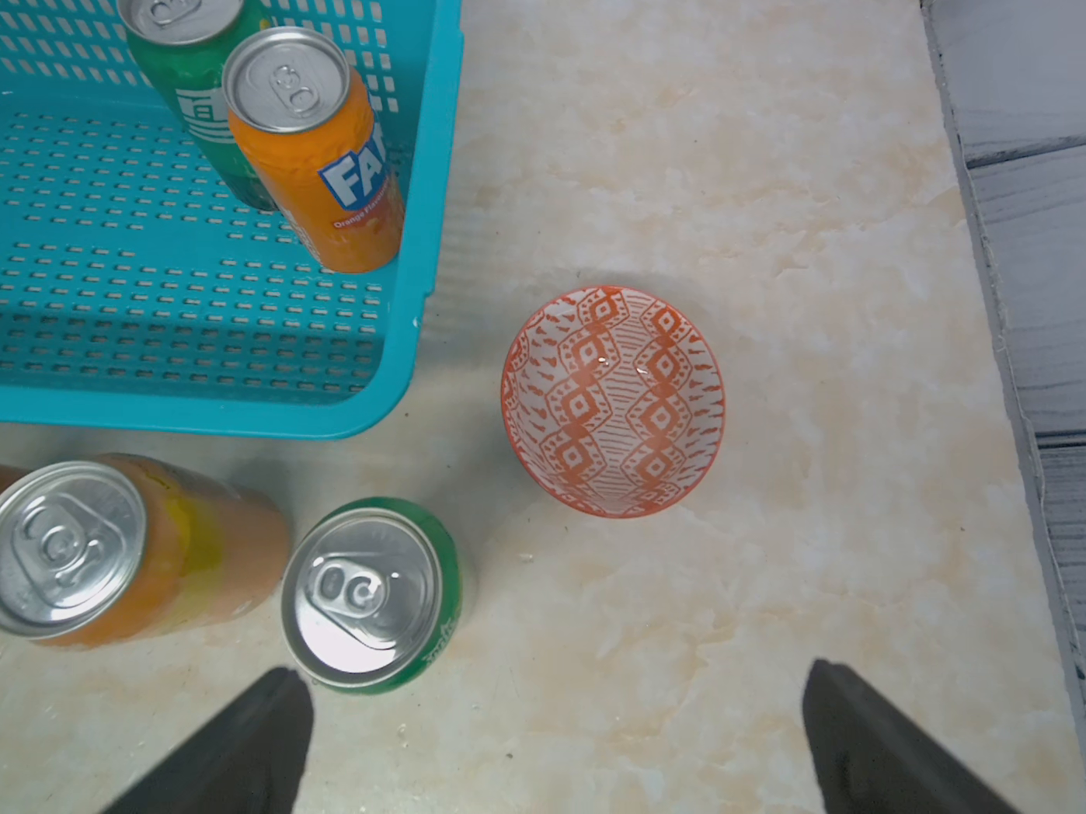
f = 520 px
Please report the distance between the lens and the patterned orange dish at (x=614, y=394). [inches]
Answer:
Along the camera's viewing axis, the patterned orange dish at (x=614, y=394) is 12.2 in out.
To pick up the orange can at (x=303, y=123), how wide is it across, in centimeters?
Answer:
The orange can at (x=303, y=123) is roughly 5.9 cm across.
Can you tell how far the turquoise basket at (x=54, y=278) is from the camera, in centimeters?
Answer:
From where the picture was taken, the turquoise basket at (x=54, y=278) is about 31.3 cm away.
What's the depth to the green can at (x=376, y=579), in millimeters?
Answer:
Seen from the camera, the green can at (x=376, y=579) lies at a depth of 181 mm.
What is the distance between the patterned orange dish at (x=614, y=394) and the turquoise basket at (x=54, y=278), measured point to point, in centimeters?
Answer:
The patterned orange dish at (x=614, y=394) and the turquoise basket at (x=54, y=278) sit about 34.2 cm from each other.
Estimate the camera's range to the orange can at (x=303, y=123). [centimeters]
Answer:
The camera is separated from the orange can at (x=303, y=123) by 22.5 cm.
